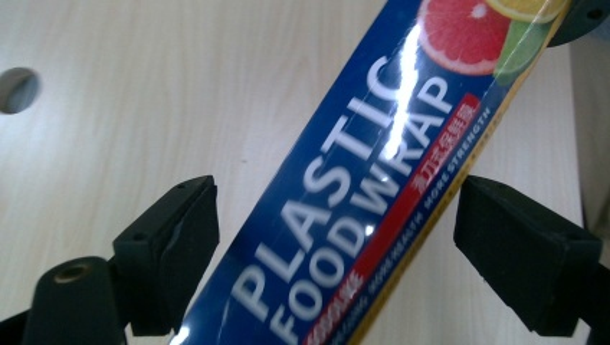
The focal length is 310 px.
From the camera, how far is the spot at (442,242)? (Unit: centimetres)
From the viewpoint of this photo, the spot at (442,242) is 25.0 centimetres away.
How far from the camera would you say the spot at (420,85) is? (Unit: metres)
The spot at (420,85) is at a depth of 0.077 metres.
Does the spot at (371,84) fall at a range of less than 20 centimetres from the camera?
yes
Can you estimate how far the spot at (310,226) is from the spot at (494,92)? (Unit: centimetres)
The distance of the spot at (494,92) from the spot at (310,226) is about 6.2 centimetres.
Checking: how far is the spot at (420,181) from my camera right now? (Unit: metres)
The distance from the camera to the spot at (420,181) is 0.086 metres.
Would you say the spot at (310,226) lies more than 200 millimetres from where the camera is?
no
